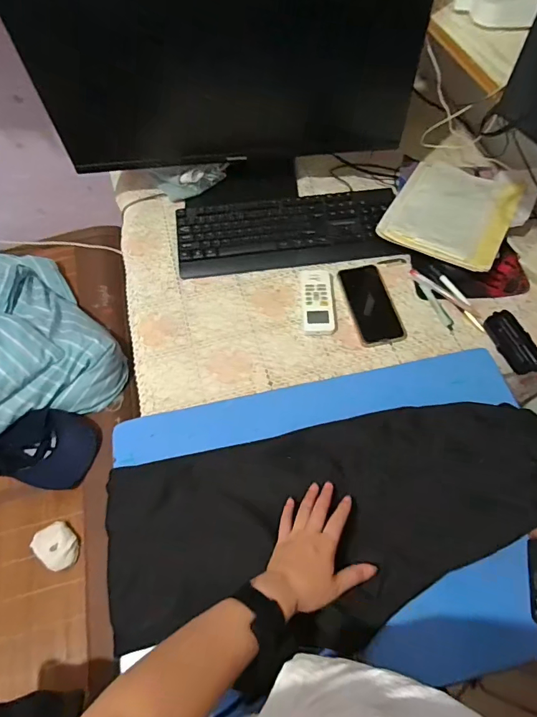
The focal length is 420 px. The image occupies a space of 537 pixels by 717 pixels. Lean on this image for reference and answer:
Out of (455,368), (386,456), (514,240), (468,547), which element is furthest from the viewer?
(514,240)

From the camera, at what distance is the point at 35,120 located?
104.5 cm

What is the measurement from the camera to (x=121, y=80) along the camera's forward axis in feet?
2.488

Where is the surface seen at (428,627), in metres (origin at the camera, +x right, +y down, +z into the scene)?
(0.173, 0.292, 0.461)

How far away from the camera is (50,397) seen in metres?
0.970

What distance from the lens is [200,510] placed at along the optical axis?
556mm

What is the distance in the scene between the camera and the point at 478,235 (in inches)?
29.42

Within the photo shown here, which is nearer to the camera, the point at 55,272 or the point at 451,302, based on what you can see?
the point at 451,302

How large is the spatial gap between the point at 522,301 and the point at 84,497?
3.242ft

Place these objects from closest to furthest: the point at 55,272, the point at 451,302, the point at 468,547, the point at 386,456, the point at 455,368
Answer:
the point at 468,547, the point at 386,456, the point at 455,368, the point at 451,302, the point at 55,272

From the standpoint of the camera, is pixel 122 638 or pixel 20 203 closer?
pixel 122 638

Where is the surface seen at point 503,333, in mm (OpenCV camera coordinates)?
(394, -42, 713)

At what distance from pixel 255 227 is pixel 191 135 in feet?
0.785

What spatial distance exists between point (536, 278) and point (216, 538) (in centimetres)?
70.4

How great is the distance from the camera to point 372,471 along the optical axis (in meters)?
0.557

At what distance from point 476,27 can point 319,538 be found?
735 mm

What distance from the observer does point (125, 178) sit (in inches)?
36.96

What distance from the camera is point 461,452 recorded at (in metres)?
0.531

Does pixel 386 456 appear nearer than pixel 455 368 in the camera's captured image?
Yes

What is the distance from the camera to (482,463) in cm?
51.8

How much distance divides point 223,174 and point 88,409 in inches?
24.25

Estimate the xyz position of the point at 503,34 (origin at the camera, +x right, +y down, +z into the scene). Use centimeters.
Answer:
(32.3, -44.6, 58.5)

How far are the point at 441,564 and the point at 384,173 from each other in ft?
2.532
